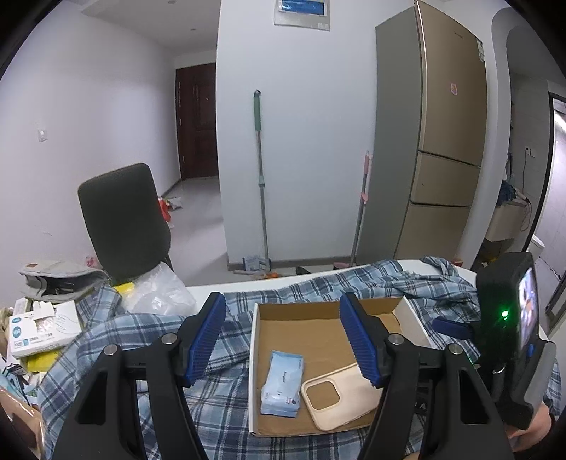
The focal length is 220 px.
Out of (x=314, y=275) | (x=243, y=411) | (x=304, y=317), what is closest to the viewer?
(x=243, y=411)

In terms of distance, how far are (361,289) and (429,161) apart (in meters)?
0.790

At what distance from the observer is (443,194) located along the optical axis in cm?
86.2

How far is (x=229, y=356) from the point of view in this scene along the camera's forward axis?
246 millimetres

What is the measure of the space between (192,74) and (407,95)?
3.620m

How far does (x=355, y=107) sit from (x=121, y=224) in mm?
1367

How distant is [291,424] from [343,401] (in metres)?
0.068

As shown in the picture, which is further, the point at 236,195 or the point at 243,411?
the point at 236,195

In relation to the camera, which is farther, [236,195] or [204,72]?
[204,72]

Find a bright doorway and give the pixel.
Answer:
(557, 198)

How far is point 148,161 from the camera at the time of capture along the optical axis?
239.7 centimetres

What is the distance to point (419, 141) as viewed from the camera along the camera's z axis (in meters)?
0.761

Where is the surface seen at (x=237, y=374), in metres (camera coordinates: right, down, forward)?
(-0.060, 0.177, 0.240)

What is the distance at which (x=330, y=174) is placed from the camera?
1281mm

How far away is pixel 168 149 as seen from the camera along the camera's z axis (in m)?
3.011

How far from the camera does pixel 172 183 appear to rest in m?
3.253

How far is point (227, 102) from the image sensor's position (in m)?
1.005

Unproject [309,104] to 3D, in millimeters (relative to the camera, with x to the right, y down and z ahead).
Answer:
(152, -759, 1059)
